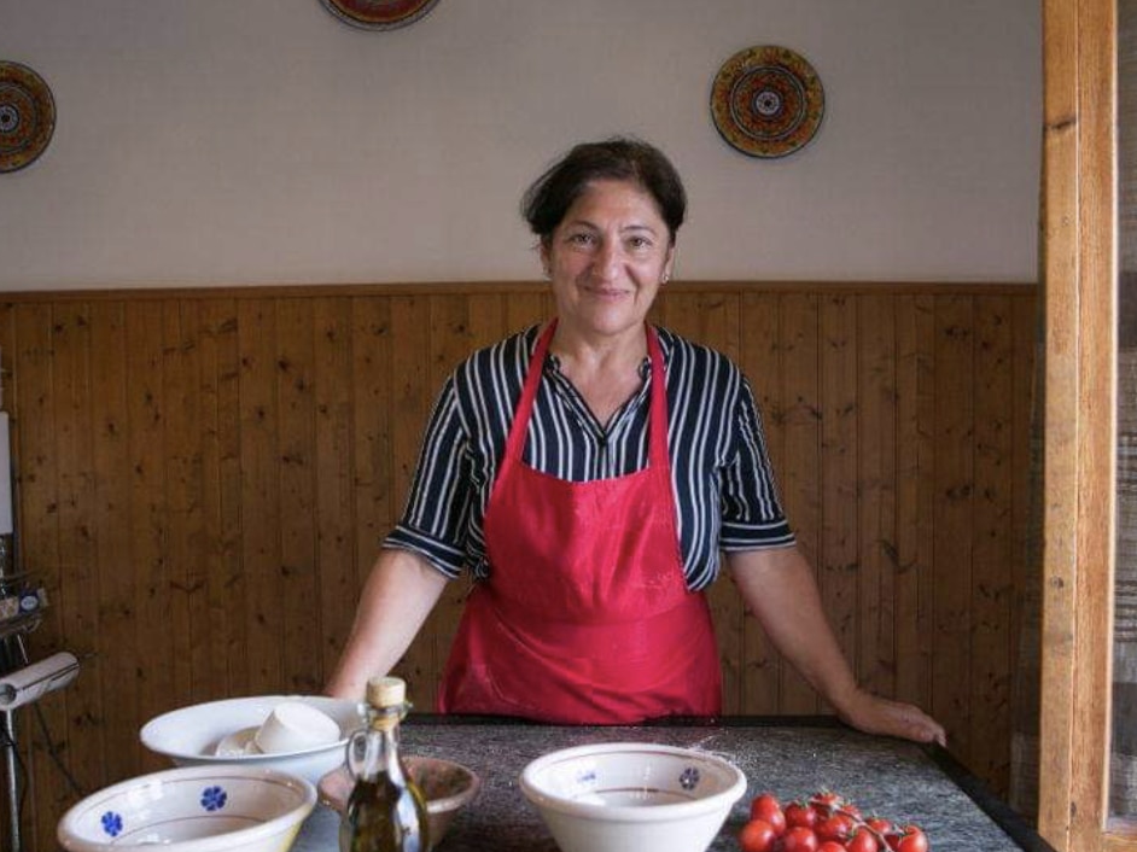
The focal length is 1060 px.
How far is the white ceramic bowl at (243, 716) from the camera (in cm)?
115.2
